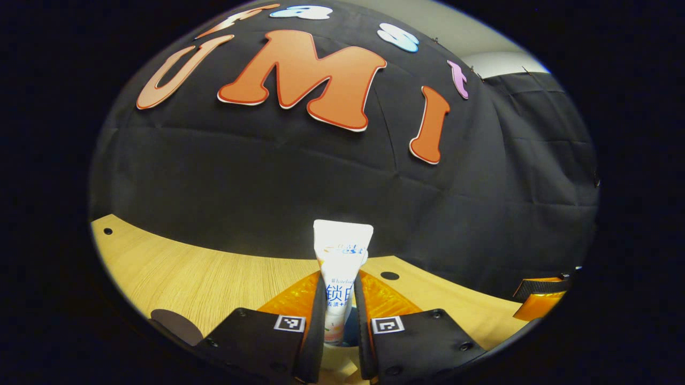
> From this vantage point, how far off is the spot at (319, 99)? Tell me briefly.
I'd say 32.9 cm.
> Distance between the spot at (433, 282) and the spot at (223, 109) please
Tell me briefly.
That's roughly 79.1 cm.
> How far is the spot at (257, 115) from me, looking through this camera? Tell me briefly.
That's 29.4 cm.
> how far away is the spot at (223, 109) from the camera in this shot
Tell me briefly.
Roughly 25.4 cm from the viewpoint.
> The spot at (279, 246) closer than the spot at (453, 277)? Write 1 for yes and 0 for no.
1
> Camera distance of the spot at (433, 282)? Tell me briefly.
Estimated at 44.2 cm.
> How far back from the lens is the spot at (421, 157)? Tell me briefly.
That's 51.0 cm.
